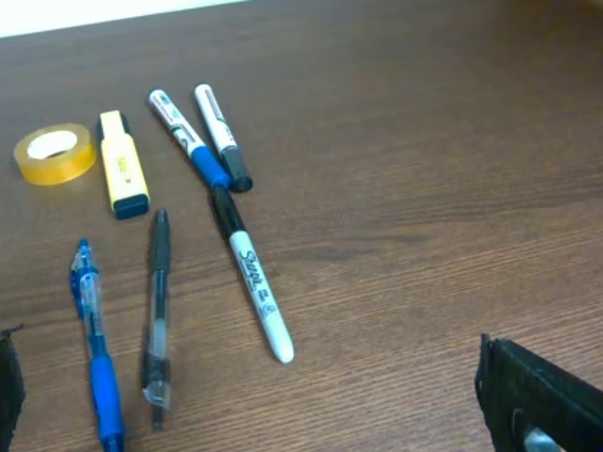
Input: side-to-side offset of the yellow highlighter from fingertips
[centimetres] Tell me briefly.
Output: Looks like 8.4 cm left.
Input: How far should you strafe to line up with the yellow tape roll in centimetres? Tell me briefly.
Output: 15.3 cm left or so.
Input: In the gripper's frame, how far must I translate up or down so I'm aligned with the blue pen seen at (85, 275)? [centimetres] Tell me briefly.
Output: You'd move 9.1 cm down.
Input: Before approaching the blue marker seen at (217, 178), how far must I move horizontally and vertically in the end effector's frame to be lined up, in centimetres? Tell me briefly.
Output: You'd move 2.7 cm left and 6.0 cm down.
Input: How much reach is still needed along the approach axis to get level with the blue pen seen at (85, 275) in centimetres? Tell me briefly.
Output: Approx. 15.9 cm.
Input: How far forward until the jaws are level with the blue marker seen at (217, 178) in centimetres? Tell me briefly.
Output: 23.3 cm more.
